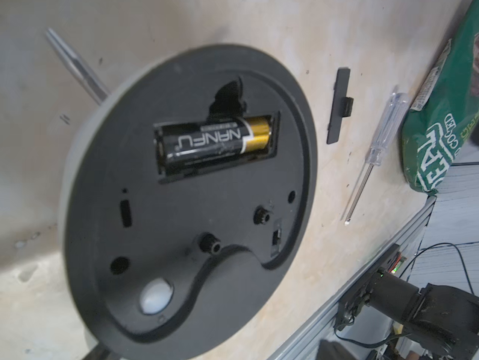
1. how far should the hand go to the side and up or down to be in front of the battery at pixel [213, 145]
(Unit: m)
right: 0.001 m / up: 0.067 m
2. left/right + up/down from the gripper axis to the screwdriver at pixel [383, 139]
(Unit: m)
right: 0.187 m / up: 0.024 m
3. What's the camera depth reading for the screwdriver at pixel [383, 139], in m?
0.274 m
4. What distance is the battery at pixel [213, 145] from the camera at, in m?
0.082 m
